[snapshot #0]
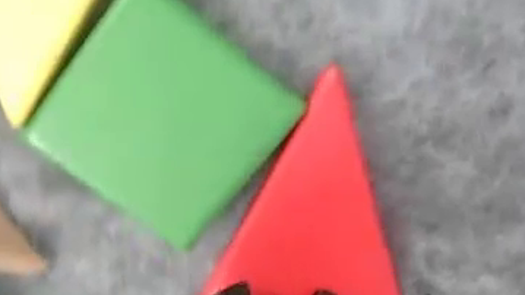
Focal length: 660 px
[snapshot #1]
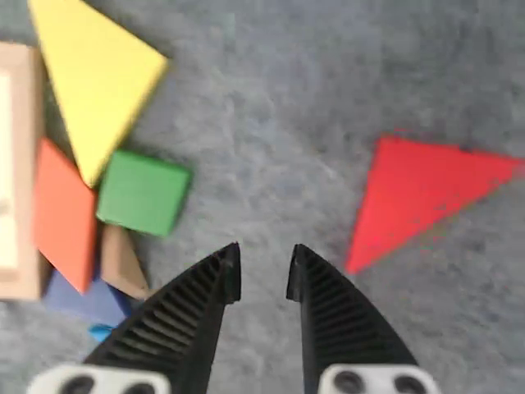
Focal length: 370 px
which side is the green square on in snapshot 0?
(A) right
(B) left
B
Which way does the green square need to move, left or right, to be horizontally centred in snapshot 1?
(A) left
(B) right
B
